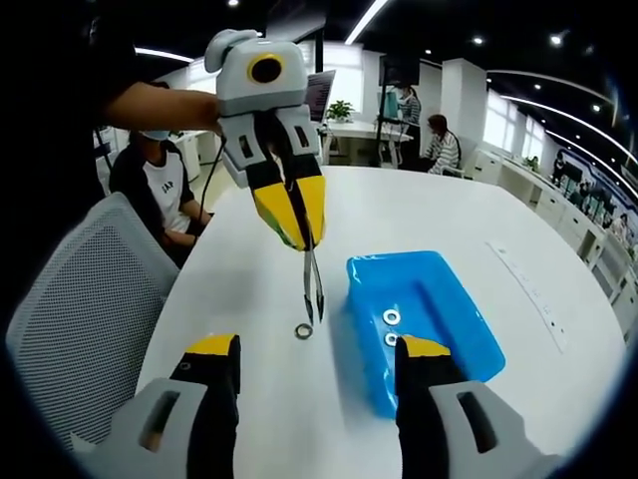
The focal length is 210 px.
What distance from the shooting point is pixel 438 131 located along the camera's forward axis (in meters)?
1.623

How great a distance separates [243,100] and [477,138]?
5009mm

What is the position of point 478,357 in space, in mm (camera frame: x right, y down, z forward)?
(156, 113, 143)

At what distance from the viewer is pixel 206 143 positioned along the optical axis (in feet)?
10.443

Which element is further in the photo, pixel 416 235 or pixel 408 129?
pixel 408 129

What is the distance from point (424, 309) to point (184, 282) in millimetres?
320

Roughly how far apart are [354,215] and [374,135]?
1.782 meters

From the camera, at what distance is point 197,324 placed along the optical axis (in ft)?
0.657

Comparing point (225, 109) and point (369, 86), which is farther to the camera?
point (369, 86)

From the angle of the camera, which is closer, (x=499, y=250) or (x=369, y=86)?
(x=499, y=250)

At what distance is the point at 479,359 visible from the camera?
0.139 meters

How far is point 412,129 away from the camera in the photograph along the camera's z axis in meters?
1.983

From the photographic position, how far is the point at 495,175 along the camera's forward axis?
206.7cm

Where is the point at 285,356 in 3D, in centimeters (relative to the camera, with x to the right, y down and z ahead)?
(-3.5, 11.0, 18.3)

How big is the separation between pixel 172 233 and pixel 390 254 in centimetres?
71.2

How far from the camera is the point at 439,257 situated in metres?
0.229

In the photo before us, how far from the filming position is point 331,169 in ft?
2.173
